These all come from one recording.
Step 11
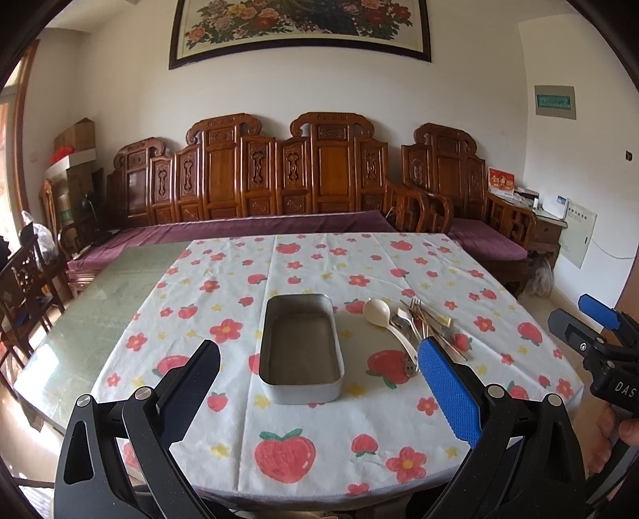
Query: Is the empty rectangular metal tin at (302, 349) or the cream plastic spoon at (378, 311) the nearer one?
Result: The empty rectangular metal tin
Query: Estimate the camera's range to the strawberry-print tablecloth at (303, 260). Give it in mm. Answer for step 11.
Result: 716 millimetres
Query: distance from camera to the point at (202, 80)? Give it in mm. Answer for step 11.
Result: 1119 millimetres
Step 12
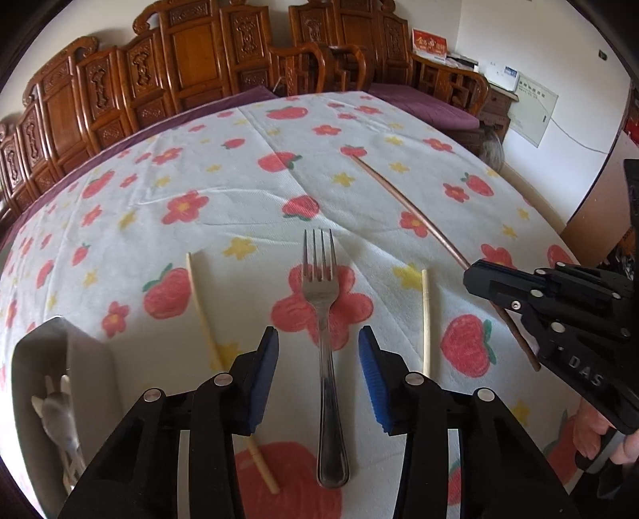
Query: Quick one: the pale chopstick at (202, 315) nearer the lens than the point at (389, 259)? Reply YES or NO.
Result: YES
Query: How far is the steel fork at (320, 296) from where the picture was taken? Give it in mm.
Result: 171 millimetres
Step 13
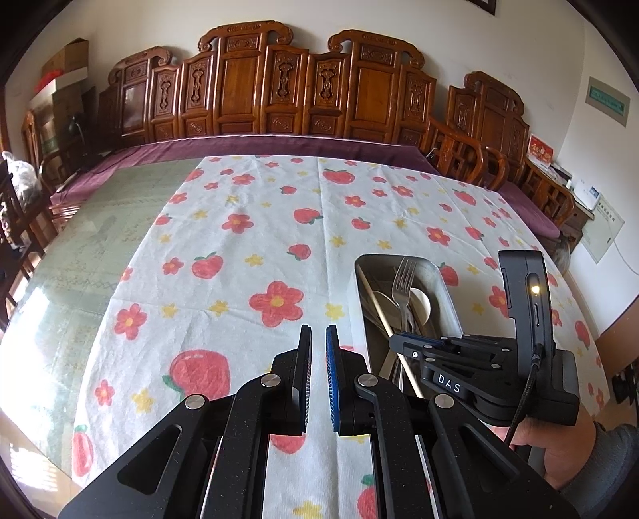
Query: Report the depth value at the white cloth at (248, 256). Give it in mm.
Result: 360 millimetres
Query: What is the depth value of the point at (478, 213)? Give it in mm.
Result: 553 millimetres
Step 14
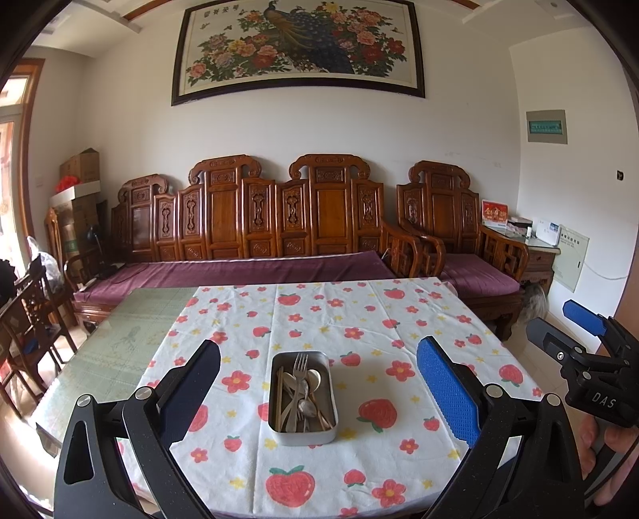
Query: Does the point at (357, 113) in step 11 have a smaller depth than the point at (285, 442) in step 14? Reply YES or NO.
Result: NO
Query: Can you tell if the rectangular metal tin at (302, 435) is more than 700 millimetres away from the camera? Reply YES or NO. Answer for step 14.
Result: NO
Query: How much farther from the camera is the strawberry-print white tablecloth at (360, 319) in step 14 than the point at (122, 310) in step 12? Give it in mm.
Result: 568 millimetres
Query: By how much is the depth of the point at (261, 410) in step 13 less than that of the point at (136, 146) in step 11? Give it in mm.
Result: 1172 millimetres
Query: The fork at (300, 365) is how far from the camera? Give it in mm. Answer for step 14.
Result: 489 millimetres
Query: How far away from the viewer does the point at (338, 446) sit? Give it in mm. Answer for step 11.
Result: 266 millimetres
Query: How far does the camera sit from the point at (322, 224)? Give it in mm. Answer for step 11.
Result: 1282 millimetres
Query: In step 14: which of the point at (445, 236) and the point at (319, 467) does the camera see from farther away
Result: The point at (445, 236)
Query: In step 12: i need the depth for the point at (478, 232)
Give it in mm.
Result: 218 millimetres
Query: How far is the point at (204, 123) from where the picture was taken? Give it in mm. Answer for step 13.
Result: 1050 millimetres
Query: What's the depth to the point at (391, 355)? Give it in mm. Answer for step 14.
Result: 580 millimetres
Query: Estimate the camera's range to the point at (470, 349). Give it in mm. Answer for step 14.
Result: 566 millimetres
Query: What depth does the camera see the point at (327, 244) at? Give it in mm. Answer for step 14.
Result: 1561 millimetres
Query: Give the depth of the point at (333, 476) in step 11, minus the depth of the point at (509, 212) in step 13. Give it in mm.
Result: -383 millimetres
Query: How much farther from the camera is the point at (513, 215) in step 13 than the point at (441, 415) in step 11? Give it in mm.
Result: 311 millimetres
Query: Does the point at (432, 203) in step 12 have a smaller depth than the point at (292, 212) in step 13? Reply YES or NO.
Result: YES
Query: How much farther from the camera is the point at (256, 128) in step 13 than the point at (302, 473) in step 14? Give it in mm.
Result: 795 millimetres
